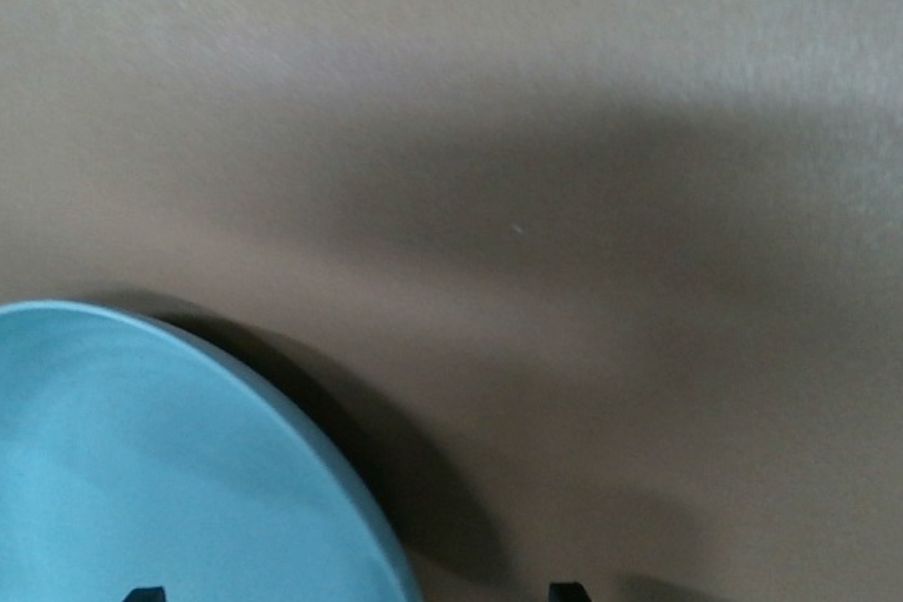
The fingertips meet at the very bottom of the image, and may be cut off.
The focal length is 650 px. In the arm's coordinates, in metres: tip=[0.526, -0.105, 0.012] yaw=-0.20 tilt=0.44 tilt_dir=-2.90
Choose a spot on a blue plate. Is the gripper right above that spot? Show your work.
Blue plate: pixel (89, 455)
Going straight down, the gripper lands at: (379, 568)
Gap right in the image ≈ -0.105 m
Gap up in the image ≈ 0.013 m
Image right, in the arm's axes = (cos(yaw), sin(yaw)) = (cos(-0.20), sin(-0.20)) = (0.980, -0.199)
Image up, in the arm's axes = (-sin(yaw), cos(yaw)) = (0.199, 0.980)
Move = gap right · image right + gap up · image up = -0.105 · (0.980, -0.199) + 0.013 · (0.199, 0.980) = (-0.100, 0.034) m
Target = tip + move = (0.526, -0.105) + (-0.100, 0.034) = (0.426, -0.071) m
Length of the move = √((-0.100)² + 0.034²) = 0.106 m
Lined up (within 0.02 m)? 0.106 ≥ 0.02, so no
